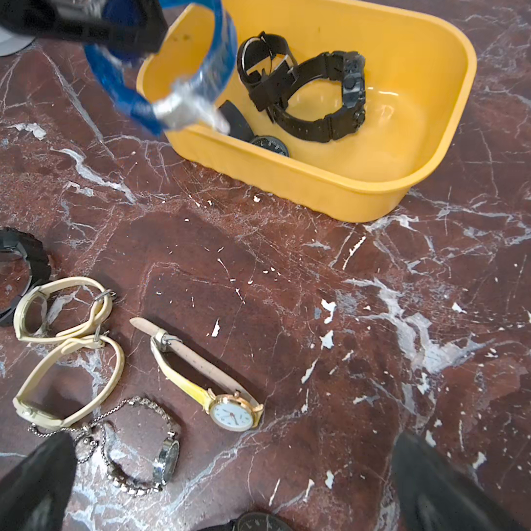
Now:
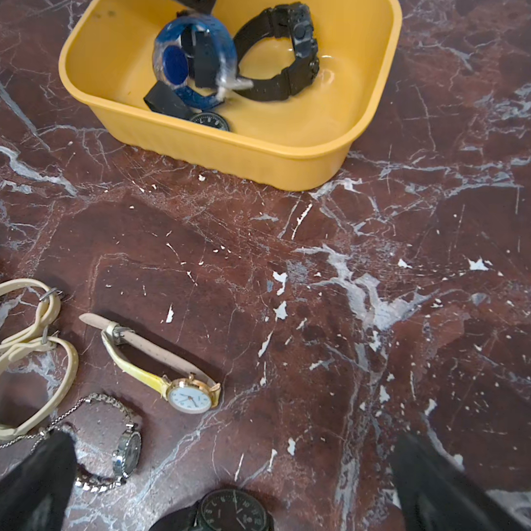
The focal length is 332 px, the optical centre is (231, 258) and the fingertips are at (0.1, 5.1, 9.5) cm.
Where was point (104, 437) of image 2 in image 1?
[143, 441]
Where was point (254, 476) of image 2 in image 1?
[289, 504]
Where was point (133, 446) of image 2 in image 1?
[172, 454]
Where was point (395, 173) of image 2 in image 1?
[454, 215]
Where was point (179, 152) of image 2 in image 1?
[237, 172]
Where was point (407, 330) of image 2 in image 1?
[458, 377]
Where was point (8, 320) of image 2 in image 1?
[61, 314]
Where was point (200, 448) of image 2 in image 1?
[236, 467]
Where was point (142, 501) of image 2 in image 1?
[175, 511]
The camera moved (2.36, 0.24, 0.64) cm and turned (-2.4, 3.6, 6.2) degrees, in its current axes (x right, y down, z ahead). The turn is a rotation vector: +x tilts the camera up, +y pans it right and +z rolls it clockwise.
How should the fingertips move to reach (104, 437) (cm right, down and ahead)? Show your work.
Same point in image 1: (143, 441)
Lens distortion: small
Corrected for the turn = (143, 441) rotated by (2.4, -3.6, -6.2) degrees = (142, 436)
Shift in x = 142 − 104 = 38 px
Pixels from centre = 142 − 231 = -89 px
Depth = (focal length × move right − pixels from centre × move ahead) ÷ shift = (332 × 2.36 − (-89) × 0.64) ÷ 38 = (783.52 − (-56.96)) ÷ 38 = 840.48 ÷ 38 = 22.1 cm
Right of the camera ≈ -8.5 cm
Down from the camera ≈ 11.1 cm
From the fingertips = (right, down, depth) − fingertips = (-8.5, 11.1, 22.1) − (0.1, 5.1, 9.5) = (-8.6, 6.0, 12.6) cm
Between the fingers? no
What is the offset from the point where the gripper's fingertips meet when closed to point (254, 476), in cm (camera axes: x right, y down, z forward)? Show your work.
Same point in image 1: (289, 504)
Lens distortion: small
Corrected for the turn = (289, 504) rotated by (2.4, -3.6, -6.2) degrees = (291, 474)
Shift in x = 291 − 254 = 37 px
Pixels from centre = 291 − 231 = 60 px
Depth = (focal length × move right − pixels from centre × move ahead) ÷ shift = (332 × 2.36 − 60 × 0.64) ÷ 37 = (783.52 − 38.4) ÷ 37 = 745.12 ÷ 37 = 20.1 cm
Right of the camera ≈ 1.4 cm
Down from the camera ≈ 12.3 cm
From the fingertips = (right, down, depth) − fingertips = (1.4, 12.3, 20.1) − (0.1, 5.1, 9.5) = (1.3, 7.2, 10.6) cm
Between the fingers? no
